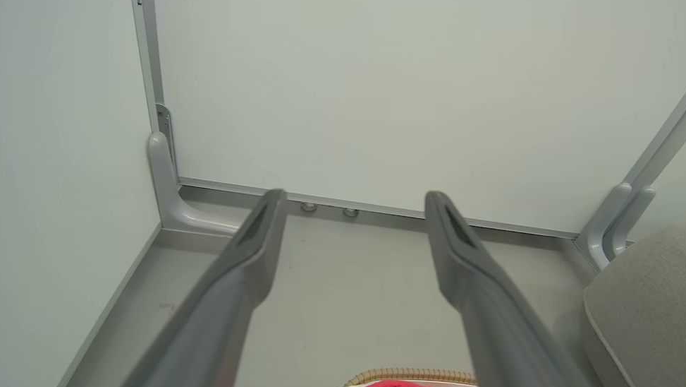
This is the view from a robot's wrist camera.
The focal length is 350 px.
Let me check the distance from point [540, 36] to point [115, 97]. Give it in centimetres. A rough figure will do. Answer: Somewhere around 64 centimetres.
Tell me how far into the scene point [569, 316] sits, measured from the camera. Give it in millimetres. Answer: Around 711 millimetres.
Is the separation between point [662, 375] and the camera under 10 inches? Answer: No.
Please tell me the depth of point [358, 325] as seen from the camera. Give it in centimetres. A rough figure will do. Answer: 62 centimetres.
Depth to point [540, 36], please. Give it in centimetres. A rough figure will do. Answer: I'd estimate 55 centimetres.
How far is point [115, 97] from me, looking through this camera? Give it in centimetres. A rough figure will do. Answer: Roughly 41 centimetres from the viewpoint.
